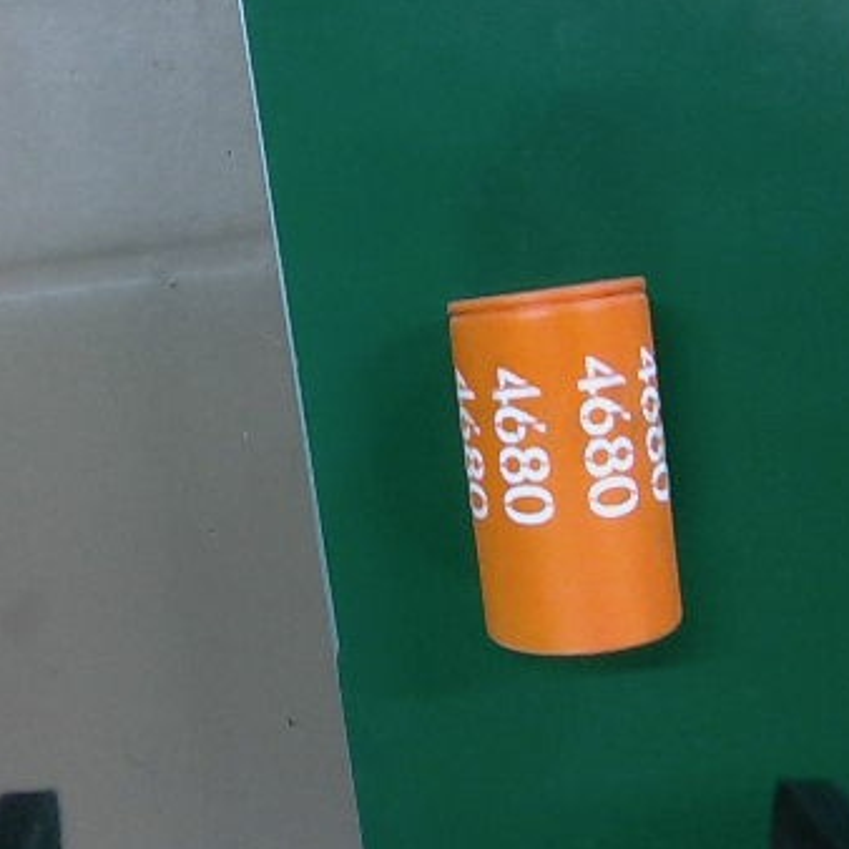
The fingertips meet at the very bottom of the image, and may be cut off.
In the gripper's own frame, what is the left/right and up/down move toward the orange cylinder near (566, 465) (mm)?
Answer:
41 mm right and 33 mm up
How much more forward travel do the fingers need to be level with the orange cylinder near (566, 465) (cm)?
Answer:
~10.2 cm
